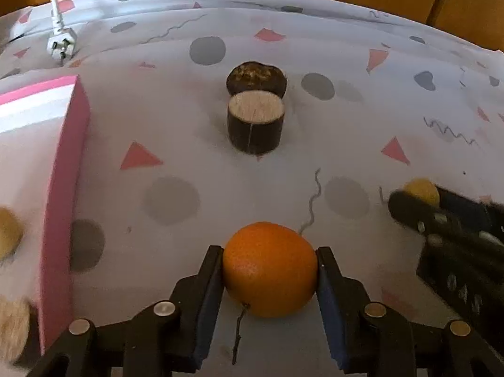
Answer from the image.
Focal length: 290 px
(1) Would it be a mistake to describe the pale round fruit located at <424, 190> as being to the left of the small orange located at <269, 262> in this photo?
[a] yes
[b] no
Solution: [a]
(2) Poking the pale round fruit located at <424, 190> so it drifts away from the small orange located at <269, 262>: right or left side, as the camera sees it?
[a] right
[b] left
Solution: [b]
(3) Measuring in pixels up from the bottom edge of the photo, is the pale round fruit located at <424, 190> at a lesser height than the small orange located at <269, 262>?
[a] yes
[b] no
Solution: [b]
